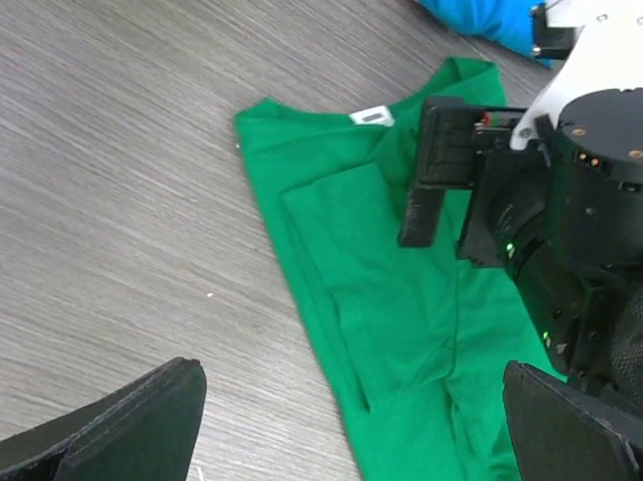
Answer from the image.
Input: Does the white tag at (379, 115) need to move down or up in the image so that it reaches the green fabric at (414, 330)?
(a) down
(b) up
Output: a
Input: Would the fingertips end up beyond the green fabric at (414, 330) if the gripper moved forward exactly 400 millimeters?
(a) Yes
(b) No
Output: a
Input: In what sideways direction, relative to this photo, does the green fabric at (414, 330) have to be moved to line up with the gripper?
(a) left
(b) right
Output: a
